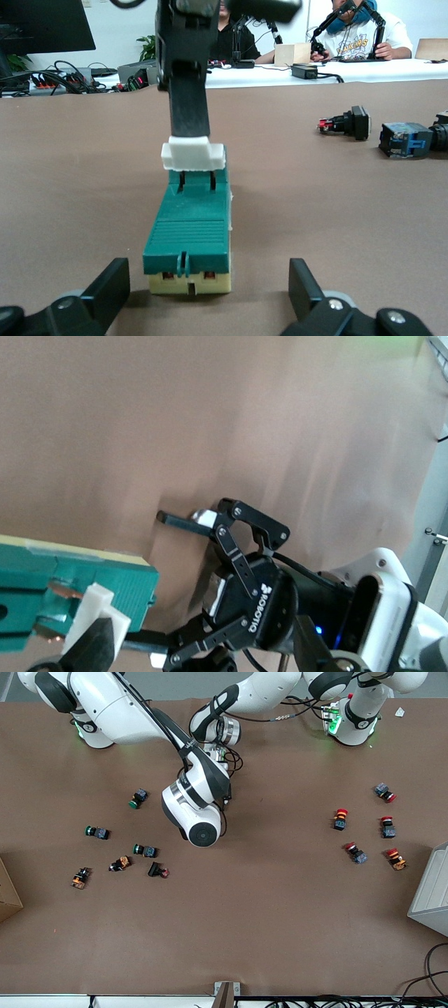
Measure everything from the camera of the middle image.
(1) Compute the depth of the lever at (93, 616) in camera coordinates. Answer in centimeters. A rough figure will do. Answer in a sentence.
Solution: The lever at (93, 616) has a depth from the camera of 14 centimeters.
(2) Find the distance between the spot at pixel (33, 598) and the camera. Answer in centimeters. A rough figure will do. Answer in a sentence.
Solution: The camera sees the spot at pixel (33, 598) at a depth of 14 centimeters.
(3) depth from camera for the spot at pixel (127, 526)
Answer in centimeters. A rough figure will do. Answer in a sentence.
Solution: The spot at pixel (127, 526) is at a depth of 22 centimeters.
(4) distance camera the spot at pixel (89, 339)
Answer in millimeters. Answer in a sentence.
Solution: The range from the camera to the spot at pixel (89, 339) is 176 millimeters.
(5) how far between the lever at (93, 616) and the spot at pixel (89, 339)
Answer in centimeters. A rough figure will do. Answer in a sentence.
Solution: The estimated distance from the spot at pixel (89, 339) to the lever at (93, 616) is 15 centimeters.
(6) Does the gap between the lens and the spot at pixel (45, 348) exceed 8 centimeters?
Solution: yes
